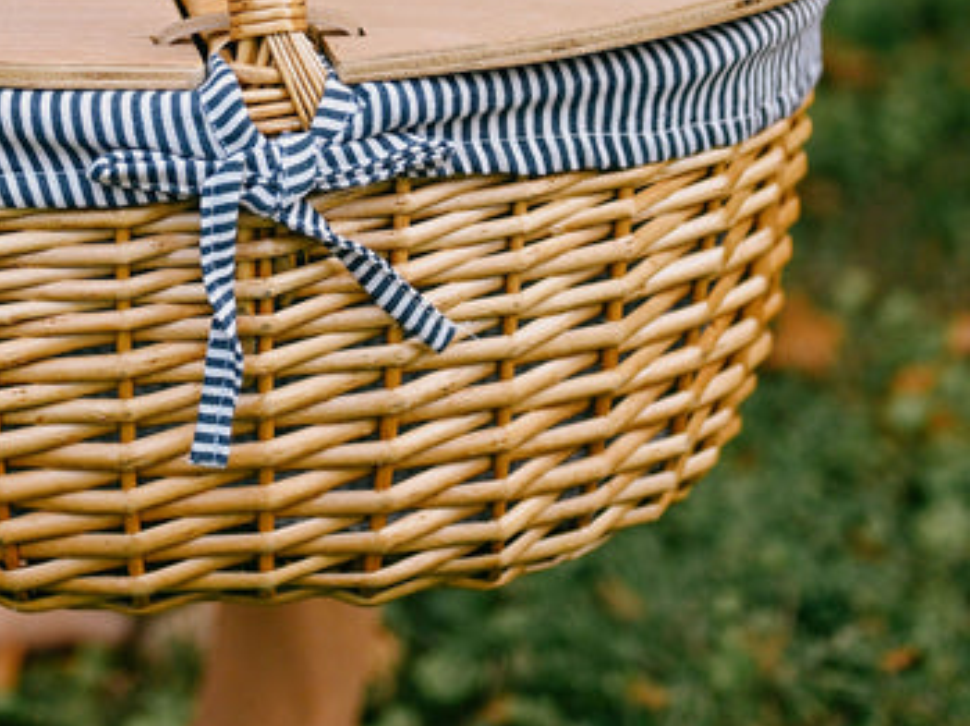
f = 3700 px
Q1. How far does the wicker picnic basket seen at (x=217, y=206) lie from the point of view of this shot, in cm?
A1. 123.8 centimeters.

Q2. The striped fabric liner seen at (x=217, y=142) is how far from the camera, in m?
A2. 1.237 meters.

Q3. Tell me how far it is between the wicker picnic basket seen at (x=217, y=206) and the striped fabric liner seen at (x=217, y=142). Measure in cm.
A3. 2.2 centimeters.

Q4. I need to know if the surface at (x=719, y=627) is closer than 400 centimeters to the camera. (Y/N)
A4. Y.

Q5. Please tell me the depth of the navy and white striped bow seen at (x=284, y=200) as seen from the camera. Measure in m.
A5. 1.238 meters.

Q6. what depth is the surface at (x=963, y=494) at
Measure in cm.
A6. 193.6 centimeters.

